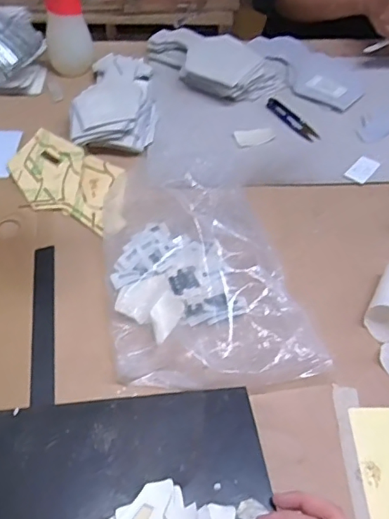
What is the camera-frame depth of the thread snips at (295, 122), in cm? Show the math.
Opposite edges: (267, 99), (315, 140)
Real size across the view ≈ 9.1 cm
Apparent size = √((315 − 267)² + (140 − 99)²) = 63 px
Focal length ≈ 510 px
Depth = focal length × real size / apparent size = 510 × 9.1 / 63 = 73.7 cm
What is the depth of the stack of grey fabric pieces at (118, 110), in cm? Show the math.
Opposite edges: (113, 53), (113, 149)
Real size across the view ≈ 13.8 cm
Apparent size = 149 − 53 = 96 px
Depth = focal length × real size / apparent size = 510 × 13.8 / 96 = 73.3 cm
